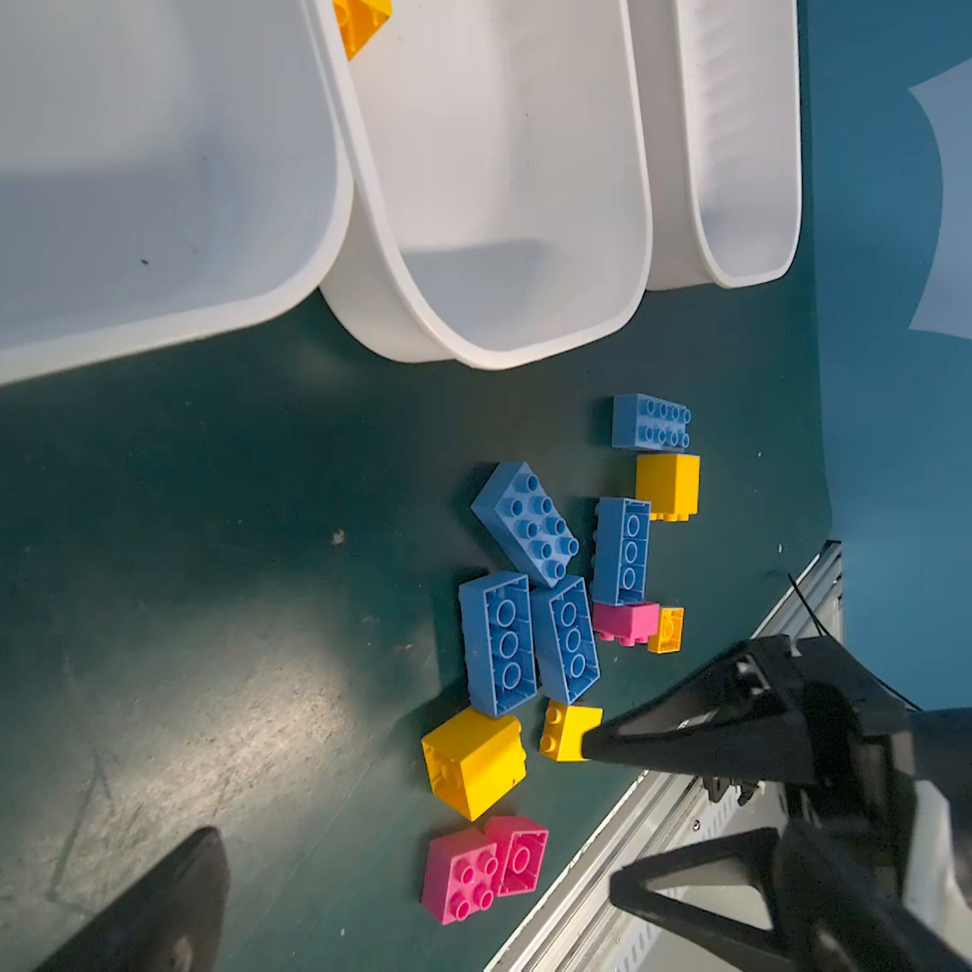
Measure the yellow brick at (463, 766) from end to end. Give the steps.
True size ≈ 5.4 cm
Edge pixels: (433, 792), (518, 720)
Size in pixels = √((518 − 433)² + (792 − 720)²) = 111 px
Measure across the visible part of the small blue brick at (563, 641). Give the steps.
True size ≈ 6.6 cm
Edge pixels: (555, 587), (573, 702)
Size in pixels = √((573 − 555)² + (702 − 587)²) = 116 px
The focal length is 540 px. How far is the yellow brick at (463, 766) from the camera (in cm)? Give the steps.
Distance from the camera = focal length × true size / size in pixels = 540 × 5.4 / 111 = 26.3 cm
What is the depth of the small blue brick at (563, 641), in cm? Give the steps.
Distance from the camera = focal length × true size / size in pixels = 540 × 6.6 / 116 = 30.7 cm
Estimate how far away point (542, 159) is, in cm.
27.4
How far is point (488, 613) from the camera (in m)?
0.27
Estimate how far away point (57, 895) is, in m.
0.17
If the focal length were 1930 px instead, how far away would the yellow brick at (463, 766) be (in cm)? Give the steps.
Distance from the camera = focal length × true size / size in pixels = 1930 × 5.4 / 111 = 93.9 cm
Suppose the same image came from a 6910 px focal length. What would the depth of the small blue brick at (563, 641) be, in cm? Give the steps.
Distance from the camera = focal length × true size / size in pixels = 6910 × 6.6 / 116 = 393.2 cm
